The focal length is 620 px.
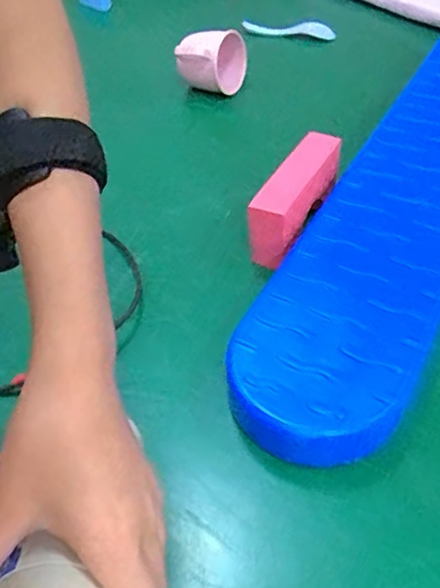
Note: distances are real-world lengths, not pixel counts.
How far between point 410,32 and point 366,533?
0.92m

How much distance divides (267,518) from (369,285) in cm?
19.7

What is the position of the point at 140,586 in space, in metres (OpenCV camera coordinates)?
(-0.031, 0.117, 0.263)

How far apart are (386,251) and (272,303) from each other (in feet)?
0.39

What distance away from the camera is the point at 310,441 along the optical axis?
1.399 feet

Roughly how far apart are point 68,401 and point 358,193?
1.336 feet

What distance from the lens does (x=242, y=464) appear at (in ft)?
1.47

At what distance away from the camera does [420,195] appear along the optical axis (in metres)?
0.58

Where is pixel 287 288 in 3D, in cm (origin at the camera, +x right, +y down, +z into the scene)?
(5.5, -0.5, 50.8)

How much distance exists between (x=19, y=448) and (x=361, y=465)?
258 millimetres

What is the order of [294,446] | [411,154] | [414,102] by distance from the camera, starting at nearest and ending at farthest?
[294,446] → [411,154] → [414,102]

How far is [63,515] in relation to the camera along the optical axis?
26.6 cm

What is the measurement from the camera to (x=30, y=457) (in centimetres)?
26.9

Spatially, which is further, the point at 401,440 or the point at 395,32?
the point at 395,32

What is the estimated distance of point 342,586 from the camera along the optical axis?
0.39m

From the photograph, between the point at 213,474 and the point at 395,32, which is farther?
the point at 395,32

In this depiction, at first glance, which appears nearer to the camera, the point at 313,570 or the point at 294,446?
the point at 313,570

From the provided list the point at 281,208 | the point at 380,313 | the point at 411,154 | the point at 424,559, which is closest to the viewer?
the point at 424,559

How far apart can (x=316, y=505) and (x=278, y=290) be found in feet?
0.55

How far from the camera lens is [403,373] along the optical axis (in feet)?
1.45

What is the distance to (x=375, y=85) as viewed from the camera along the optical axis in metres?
1.08

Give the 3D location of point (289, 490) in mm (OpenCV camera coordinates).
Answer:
(48, 133, 434)

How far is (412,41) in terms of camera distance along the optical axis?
1.04 m
